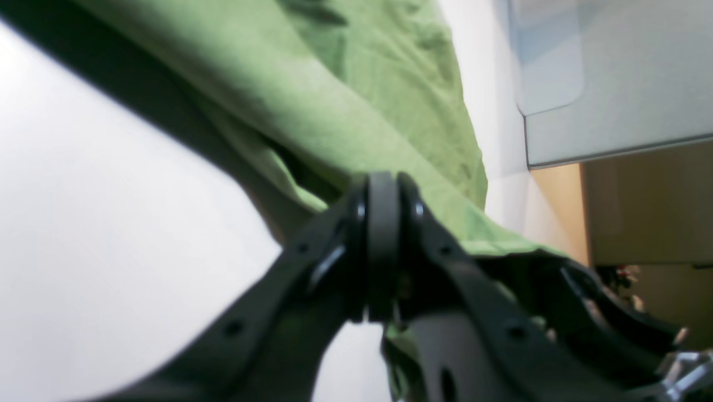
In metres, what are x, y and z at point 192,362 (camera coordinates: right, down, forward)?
(-0.025, 0.025, 0.055)

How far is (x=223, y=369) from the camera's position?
53 millimetres

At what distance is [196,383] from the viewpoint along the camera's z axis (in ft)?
0.167

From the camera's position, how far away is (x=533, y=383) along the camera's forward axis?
0.050 meters

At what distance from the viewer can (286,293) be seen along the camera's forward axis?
0.071 metres

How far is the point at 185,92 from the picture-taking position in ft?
0.494

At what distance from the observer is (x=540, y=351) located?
2.22 inches

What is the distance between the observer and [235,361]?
5.4 centimetres

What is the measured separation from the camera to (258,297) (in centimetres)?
6.9

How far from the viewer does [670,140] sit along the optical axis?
1.543 ft
